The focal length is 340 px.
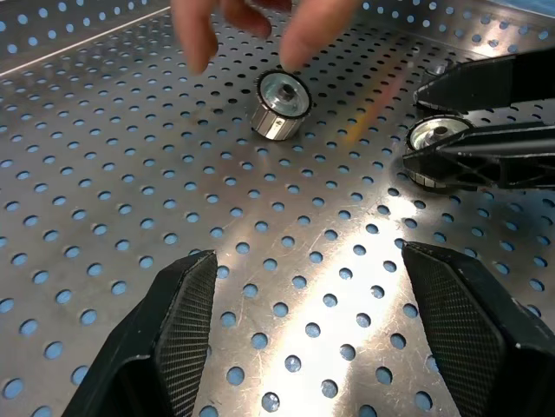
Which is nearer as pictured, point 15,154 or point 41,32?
point 15,154

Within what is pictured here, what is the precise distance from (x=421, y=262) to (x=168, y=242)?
11.0 cm

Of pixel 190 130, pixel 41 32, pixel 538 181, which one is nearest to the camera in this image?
pixel 538 181

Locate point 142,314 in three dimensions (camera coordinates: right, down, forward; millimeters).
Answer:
(-27, 21, 68)

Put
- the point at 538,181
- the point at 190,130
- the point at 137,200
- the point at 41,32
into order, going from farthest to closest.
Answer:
the point at 41,32 > the point at 190,130 > the point at 137,200 > the point at 538,181

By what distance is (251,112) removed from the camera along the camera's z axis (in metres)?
0.217

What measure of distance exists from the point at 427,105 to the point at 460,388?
0.197 metres

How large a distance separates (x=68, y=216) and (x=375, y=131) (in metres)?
0.177

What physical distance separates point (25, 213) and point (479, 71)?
0.246m

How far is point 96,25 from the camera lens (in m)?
0.272

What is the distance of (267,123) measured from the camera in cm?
19.9

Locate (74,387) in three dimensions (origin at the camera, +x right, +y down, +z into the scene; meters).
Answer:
(-0.071, 0.061, 0.118)

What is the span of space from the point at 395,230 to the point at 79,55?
0.828 ft

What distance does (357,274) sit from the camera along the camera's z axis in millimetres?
152

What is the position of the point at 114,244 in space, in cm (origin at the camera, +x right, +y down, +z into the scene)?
(-7.4, 1.5, 15.4)

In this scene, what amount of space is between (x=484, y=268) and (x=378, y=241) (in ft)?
0.286

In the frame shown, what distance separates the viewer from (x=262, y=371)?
12.5 centimetres

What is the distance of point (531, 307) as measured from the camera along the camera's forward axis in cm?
14.7

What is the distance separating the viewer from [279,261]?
0.505 feet

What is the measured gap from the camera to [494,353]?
0.062 metres

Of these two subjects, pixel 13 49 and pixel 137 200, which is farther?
pixel 13 49

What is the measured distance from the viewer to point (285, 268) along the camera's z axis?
5.97 inches

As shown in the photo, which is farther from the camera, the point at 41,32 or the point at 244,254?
the point at 41,32
